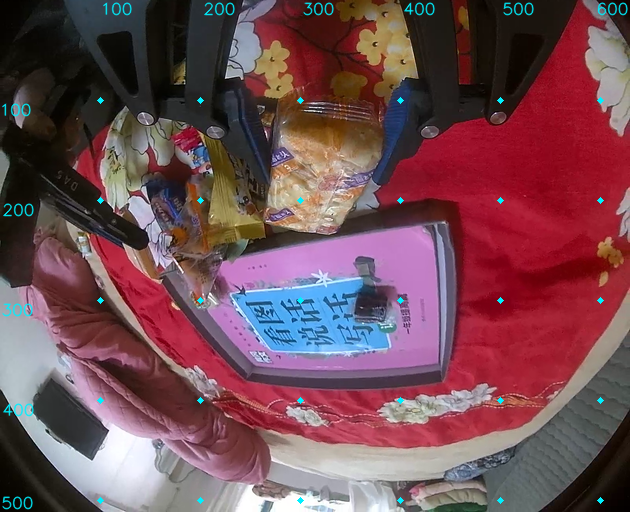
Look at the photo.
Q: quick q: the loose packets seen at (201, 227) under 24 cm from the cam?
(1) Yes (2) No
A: (1) Yes
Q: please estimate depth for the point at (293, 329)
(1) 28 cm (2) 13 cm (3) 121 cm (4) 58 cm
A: (1) 28 cm
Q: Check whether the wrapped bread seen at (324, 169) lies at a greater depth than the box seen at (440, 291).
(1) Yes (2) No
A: (2) No
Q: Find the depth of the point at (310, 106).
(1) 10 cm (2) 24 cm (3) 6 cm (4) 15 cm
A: (1) 10 cm
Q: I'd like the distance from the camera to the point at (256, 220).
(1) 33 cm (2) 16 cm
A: (2) 16 cm
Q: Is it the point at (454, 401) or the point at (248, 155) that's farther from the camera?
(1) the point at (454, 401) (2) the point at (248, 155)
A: (1) the point at (454, 401)
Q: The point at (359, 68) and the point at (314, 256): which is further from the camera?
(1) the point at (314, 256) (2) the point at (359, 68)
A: (1) the point at (314, 256)
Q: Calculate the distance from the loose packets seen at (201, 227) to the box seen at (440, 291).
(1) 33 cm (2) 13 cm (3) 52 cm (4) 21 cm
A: (4) 21 cm
